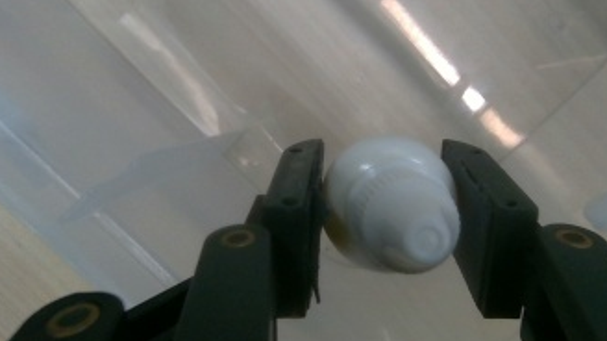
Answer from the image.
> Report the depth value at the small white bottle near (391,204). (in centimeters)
7.6
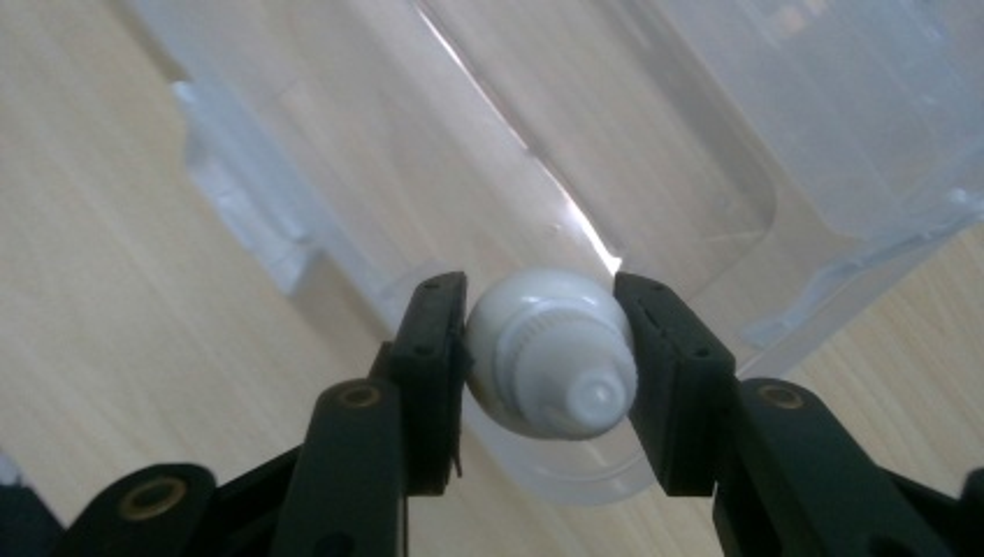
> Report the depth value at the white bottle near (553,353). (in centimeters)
7.7
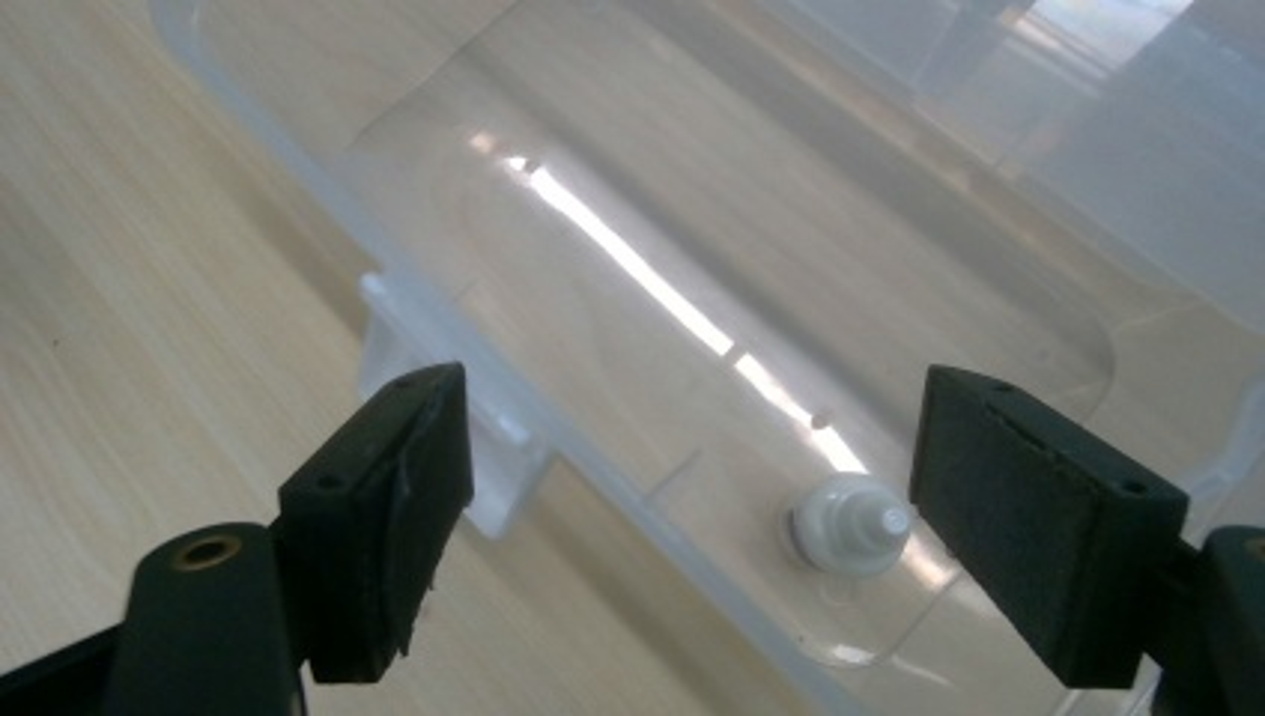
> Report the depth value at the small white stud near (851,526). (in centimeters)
23.9
